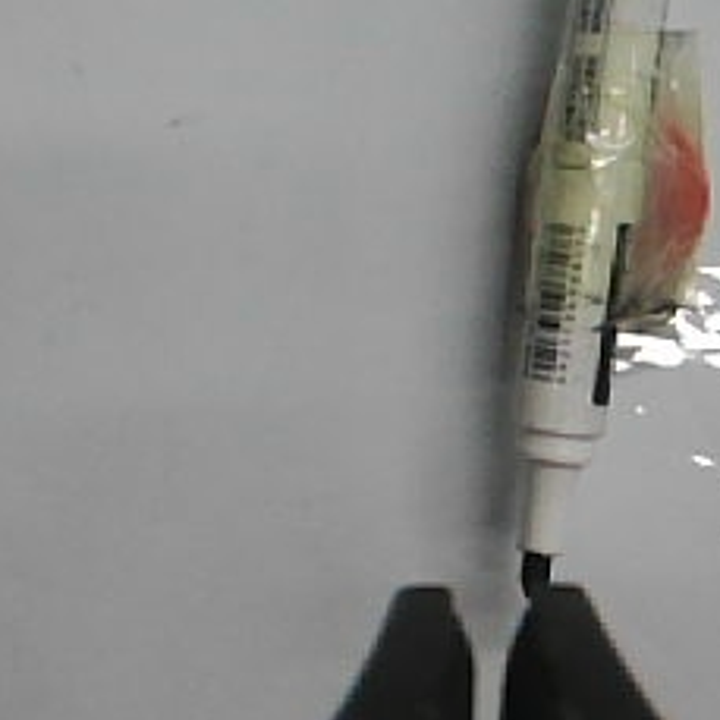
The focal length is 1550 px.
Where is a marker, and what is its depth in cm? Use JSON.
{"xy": [586, 209], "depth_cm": 23.1}
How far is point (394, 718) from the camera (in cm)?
9.2
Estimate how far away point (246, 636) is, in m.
0.253
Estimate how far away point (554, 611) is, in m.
0.109
